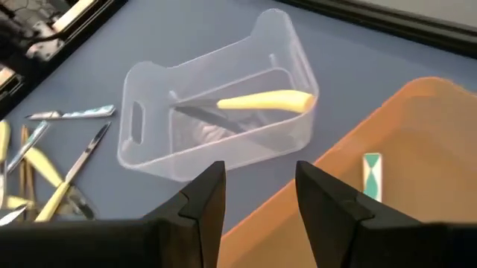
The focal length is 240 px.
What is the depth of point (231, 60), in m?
0.317
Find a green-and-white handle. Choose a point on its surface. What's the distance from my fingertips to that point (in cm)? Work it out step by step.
Where the fingertips would meet: at (262, 173), depth ~ 10.9 cm
Green-and-white handle: at (372, 175), depth ~ 21.5 cm
Forward = object depth - fingertip depth = 21.5 - 10.9 = 10.6 cm
Right of the fingertips ~ 11.0 cm
Down from the fingertips ~ 2.0 cm
Distance = sqrt(forward**2 + right**2 + down**2) = sqrt(10.6**2 + 11.0**2 + 2.0**2) = 15.4 cm
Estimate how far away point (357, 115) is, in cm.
25.4
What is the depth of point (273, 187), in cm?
25.1
